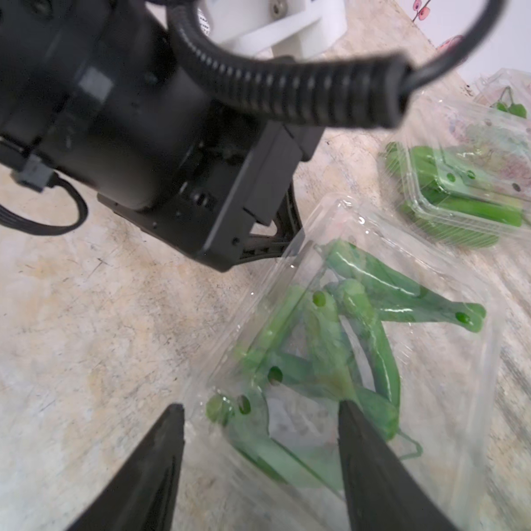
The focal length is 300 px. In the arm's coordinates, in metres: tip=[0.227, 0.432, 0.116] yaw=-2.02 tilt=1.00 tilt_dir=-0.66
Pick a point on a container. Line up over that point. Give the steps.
Container: pixel (476, 174)
Where the gripper would land: (211, 425)
Offset right in the picture ≈ 0.232 m
Offset up in the picture ≈ 0.204 m
Picture right, in the arm's axes = (cos(yaw), sin(yaw)) = (cos(-2.02), sin(-2.02)) = (-0.434, -0.901)
Picture up, in the arm's axes = (-sin(yaw), cos(yaw)) = (0.901, -0.434)
Move = offset right × picture right + offset up × picture up = 0.232 × (-0.434, -0.901) + 0.204 × (0.901, -0.434) = (0.083, -0.298) m
New position = tip + move = (0.227, 0.432) + (0.083, -0.298) = (0.310, 0.134) m
Distance to move = √(0.083² + (-0.298)²) = 0.309 m
Already lined up (within 0.02 m)? 0.309 ≥ 0.02, so no
